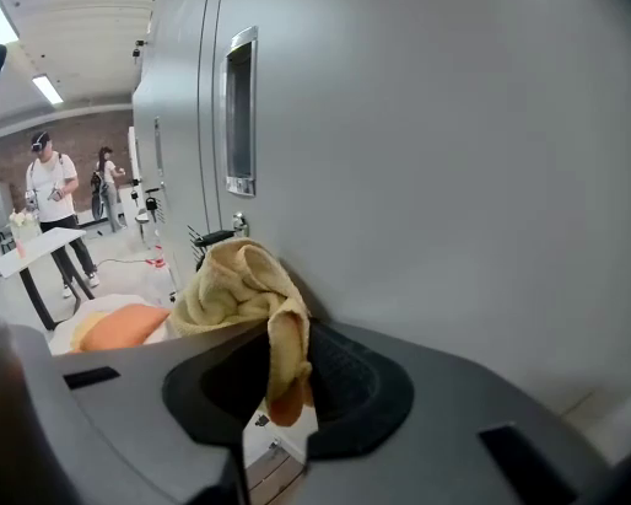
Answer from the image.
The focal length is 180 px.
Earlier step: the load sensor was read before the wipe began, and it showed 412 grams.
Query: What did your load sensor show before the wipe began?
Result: It showed 412 grams.
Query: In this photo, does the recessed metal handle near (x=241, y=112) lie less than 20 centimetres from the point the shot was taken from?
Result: Yes
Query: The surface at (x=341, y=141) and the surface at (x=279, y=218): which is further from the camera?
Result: The surface at (x=279, y=218)
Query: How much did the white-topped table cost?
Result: Can't tell from the photo.
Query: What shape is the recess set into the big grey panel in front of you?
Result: It is a tall, narrow rectangle.
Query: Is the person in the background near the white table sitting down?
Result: No, they're standing.
